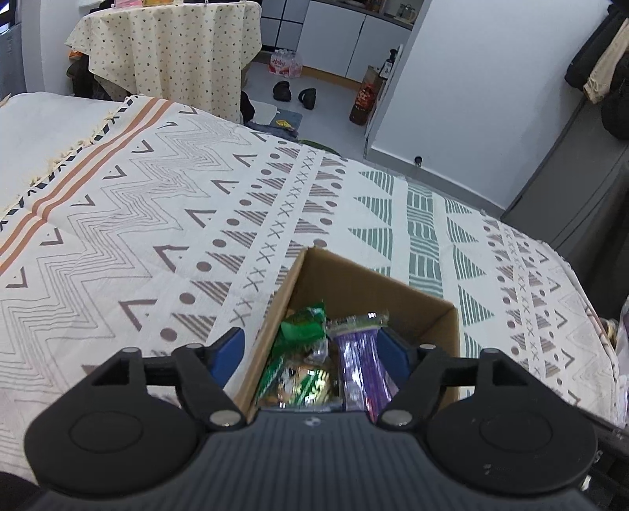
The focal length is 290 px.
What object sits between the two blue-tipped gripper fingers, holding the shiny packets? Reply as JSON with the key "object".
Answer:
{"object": "open cardboard box"}
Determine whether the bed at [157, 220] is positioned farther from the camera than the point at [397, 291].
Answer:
Yes.
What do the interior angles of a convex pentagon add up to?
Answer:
540 degrees
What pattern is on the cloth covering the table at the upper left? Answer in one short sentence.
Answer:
It has small dark dots scattered over a cream background.
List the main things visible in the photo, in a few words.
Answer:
Bed, patterned bedspread, cardboard box, plastic packets, covered table, white cabinets, robot gripper
